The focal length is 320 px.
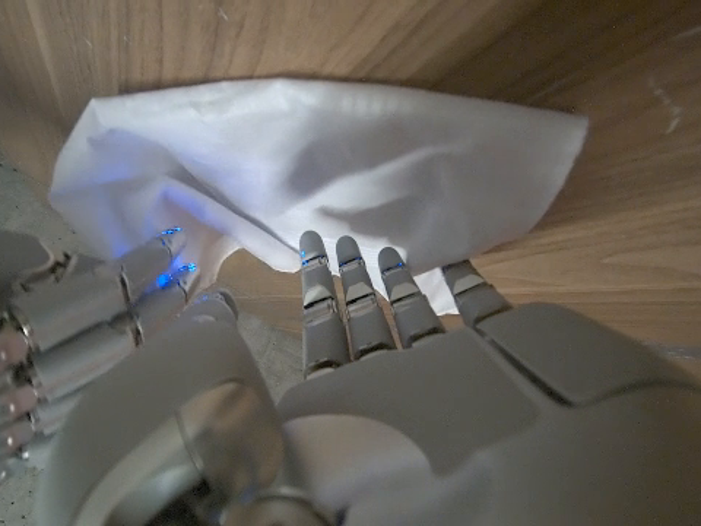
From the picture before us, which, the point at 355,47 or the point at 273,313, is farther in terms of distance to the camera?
the point at 273,313

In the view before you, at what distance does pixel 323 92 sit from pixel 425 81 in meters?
0.035

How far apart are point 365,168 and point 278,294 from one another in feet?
0.946

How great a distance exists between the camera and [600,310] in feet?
0.584

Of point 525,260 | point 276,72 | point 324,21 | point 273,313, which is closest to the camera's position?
point 324,21

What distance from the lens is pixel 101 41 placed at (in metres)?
0.139

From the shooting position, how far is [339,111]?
117 mm

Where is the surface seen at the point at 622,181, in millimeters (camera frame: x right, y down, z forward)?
(87, -24, 113)

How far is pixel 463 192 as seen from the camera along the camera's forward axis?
129 mm

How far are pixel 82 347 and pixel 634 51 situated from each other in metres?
0.198

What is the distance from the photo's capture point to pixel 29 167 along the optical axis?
1.097ft

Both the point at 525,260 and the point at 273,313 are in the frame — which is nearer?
the point at 525,260

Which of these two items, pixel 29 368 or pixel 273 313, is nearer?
pixel 29 368

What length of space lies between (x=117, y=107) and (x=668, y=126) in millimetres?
216

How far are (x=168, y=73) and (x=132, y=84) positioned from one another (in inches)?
1.22

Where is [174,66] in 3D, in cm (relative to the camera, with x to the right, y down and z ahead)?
(-7.6, -7.8, 13.6)

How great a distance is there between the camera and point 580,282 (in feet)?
0.538

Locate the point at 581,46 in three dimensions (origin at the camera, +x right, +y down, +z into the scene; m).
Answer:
(0.056, -0.049, 0.086)

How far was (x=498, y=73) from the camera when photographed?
0.317ft

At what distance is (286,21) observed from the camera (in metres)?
0.104

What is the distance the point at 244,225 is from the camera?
0.190m

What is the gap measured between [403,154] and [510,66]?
0.040 m

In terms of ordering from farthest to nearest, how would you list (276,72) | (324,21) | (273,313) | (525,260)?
(273,313) → (525,260) → (276,72) → (324,21)
